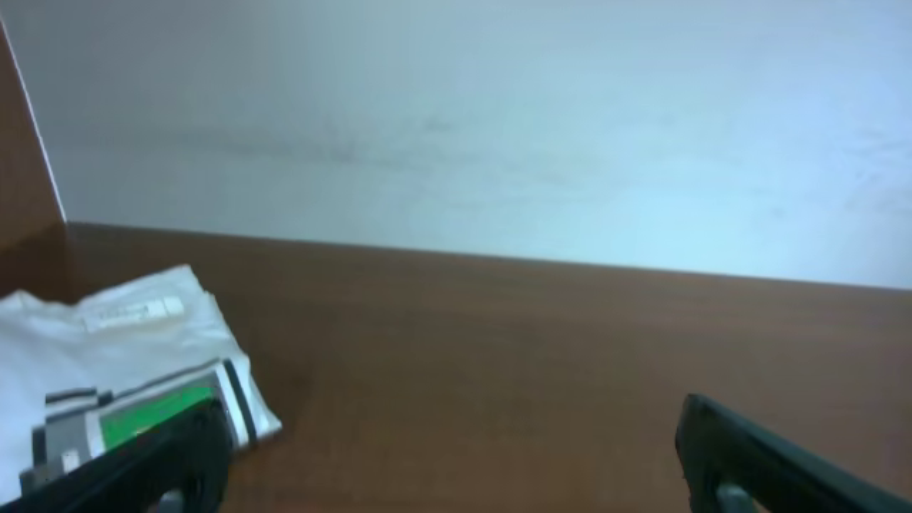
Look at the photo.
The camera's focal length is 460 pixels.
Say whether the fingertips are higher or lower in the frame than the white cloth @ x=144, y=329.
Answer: Lower.
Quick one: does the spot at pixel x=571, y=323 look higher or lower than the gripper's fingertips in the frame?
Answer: Higher.
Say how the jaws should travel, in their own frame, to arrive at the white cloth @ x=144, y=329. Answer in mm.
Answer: Left: 251 mm, down: 142 mm, forward: 233 mm.
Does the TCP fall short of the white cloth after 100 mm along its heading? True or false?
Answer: True.
